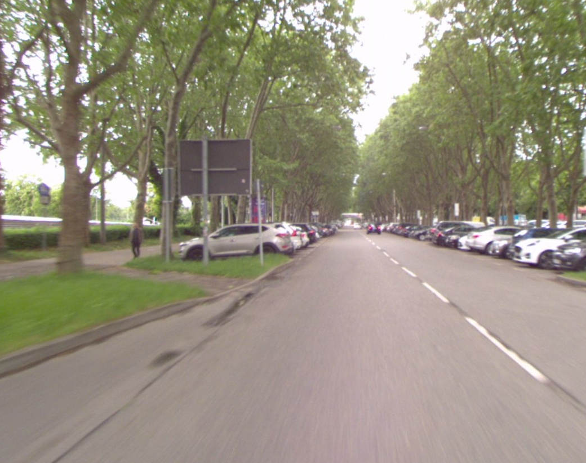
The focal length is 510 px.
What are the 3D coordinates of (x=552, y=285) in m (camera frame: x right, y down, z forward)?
(7.05, 1.47, 13.00)

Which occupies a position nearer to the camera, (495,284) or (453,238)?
(495,284)

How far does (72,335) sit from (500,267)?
15125 millimetres

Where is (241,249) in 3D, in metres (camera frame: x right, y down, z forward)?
(-1.83, 0.69, 20.46)

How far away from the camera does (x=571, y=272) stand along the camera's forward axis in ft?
46.6

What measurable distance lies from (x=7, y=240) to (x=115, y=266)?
6.63 m

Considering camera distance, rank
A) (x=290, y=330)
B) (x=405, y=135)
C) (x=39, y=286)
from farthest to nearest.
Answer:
(x=405, y=135), (x=39, y=286), (x=290, y=330)

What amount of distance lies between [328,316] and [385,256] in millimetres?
15806

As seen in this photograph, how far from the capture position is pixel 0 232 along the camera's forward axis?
22404 millimetres

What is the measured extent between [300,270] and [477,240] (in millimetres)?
10800

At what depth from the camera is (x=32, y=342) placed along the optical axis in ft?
22.1

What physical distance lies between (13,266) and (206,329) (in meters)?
14.7

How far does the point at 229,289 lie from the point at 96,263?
36.6 feet

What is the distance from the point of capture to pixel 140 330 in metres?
8.24

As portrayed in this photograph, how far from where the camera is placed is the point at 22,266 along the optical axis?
20639 mm

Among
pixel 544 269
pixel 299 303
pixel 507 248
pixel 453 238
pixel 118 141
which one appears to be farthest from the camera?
pixel 118 141

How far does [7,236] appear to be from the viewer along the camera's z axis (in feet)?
81.5

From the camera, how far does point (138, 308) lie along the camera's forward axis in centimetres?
871

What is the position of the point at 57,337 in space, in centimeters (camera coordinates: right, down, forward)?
(-292, 135, 702)

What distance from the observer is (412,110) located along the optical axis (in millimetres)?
44898

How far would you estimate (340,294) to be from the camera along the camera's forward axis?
11.7 meters
